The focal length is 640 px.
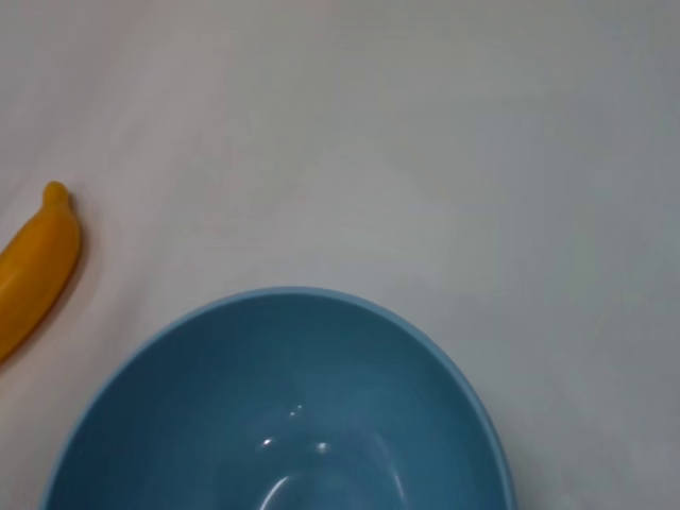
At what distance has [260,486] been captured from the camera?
25.5cm

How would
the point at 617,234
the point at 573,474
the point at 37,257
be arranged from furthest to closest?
the point at 37,257 > the point at 617,234 > the point at 573,474

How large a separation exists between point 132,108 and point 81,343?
0.510 feet

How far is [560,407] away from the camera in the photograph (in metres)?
0.253

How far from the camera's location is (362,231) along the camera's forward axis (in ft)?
1.038

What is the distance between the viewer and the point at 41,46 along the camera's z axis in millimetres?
466

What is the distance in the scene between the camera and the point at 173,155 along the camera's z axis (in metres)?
0.377

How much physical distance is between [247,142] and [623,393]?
0.232 m

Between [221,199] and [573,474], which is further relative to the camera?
[221,199]

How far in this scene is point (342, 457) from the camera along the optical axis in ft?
0.828

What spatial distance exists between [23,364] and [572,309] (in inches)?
10.70

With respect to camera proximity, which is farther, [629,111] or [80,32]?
[80,32]

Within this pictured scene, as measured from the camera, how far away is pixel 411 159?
329 mm

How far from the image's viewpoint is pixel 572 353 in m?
0.262

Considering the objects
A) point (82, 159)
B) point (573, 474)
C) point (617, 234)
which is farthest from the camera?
point (82, 159)

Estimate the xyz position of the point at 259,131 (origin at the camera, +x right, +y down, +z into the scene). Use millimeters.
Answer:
(-50, -72, 367)

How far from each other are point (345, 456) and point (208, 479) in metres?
0.053

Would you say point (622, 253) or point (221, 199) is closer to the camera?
point (622, 253)

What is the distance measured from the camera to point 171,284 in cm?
33.4

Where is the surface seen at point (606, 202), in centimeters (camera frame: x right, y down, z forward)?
(11.6, -2.4, 29.0)

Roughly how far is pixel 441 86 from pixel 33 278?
0.234 metres

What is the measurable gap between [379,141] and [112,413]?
0.190m

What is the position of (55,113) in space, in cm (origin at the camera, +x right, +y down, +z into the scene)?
(-19.1, -9.4, 42.5)
